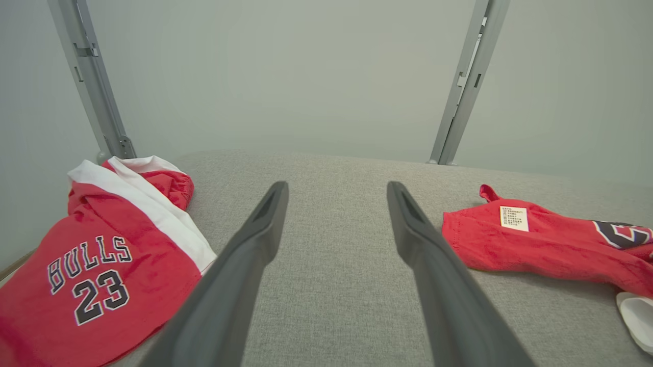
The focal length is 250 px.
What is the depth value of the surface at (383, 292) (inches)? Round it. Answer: The surface at (383, 292) sits about 9 inches away.
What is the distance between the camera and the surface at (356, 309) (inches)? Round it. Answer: The depth is 8 inches.
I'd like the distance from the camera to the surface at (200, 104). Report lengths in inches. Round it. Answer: About 28 inches from the camera.
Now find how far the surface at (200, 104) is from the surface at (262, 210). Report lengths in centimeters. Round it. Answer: 74 centimeters or so.
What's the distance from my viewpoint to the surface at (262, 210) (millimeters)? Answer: Approximately 89 millimeters.
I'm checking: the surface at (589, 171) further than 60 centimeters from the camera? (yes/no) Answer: Yes
